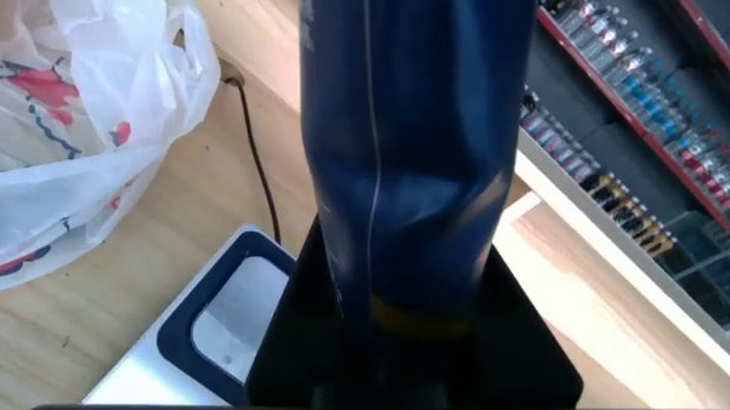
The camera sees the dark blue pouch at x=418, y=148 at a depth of fifty-three millimetres.
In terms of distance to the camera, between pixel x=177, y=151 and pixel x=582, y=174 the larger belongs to pixel x=582, y=174.
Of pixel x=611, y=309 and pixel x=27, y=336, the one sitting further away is pixel x=611, y=309.
